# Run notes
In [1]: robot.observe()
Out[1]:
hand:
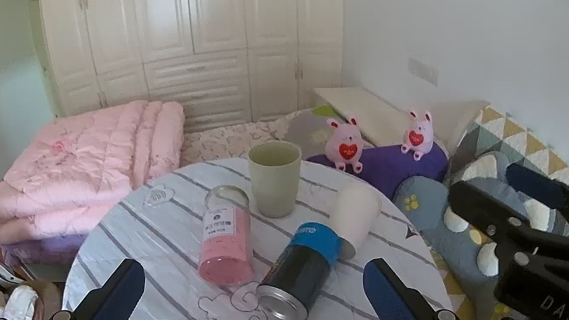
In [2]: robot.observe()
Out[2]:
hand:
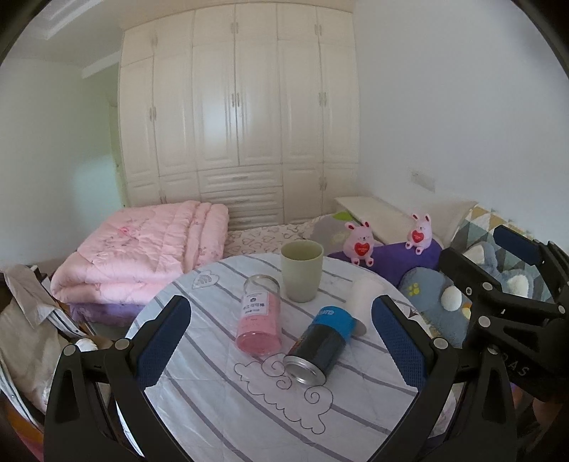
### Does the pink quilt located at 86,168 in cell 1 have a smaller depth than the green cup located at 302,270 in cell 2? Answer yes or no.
no

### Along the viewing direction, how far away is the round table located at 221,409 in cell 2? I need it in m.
0.210 m

